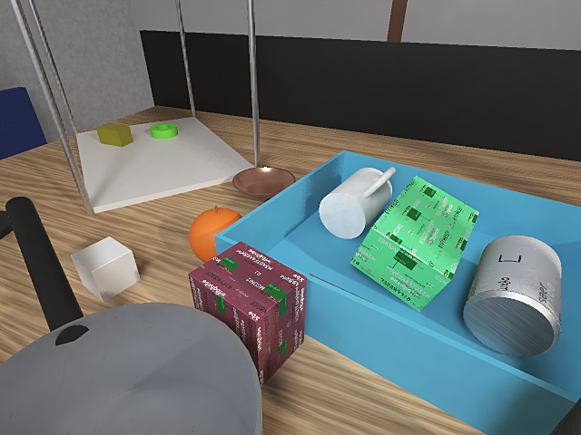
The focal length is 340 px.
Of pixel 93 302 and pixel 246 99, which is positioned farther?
pixel 246 99

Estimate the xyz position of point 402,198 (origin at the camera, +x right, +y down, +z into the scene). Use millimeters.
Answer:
(134, -23, 409)

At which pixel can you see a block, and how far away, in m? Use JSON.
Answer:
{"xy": [114, 135], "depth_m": 0.739}

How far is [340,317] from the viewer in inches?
11.95

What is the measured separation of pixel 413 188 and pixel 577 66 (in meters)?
0.517

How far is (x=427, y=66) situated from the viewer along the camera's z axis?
2.455 ft

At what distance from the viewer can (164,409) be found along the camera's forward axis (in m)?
0.278

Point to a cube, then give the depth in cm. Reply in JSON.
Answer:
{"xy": [106, 268], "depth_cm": 36.8}

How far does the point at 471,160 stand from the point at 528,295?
0.512 metres

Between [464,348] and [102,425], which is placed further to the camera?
[102,425]

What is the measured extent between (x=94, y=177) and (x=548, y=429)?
0.694m

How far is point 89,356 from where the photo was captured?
255 millimetres

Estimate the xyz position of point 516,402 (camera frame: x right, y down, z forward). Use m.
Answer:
(0.158, 0.129, 0.238)

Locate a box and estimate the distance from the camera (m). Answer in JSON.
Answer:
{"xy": [417, 243], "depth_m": 0.354}

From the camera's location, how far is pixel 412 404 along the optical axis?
287 millimetres

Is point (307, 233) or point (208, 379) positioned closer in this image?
point (208, 379)

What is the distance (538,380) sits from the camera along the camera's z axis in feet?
0.741

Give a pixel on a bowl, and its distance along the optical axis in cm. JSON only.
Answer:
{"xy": [262, 181], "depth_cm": 62.7}

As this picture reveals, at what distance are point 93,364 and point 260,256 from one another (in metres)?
0.154

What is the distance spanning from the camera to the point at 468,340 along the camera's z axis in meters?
0.338

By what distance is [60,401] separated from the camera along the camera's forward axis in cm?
25.0
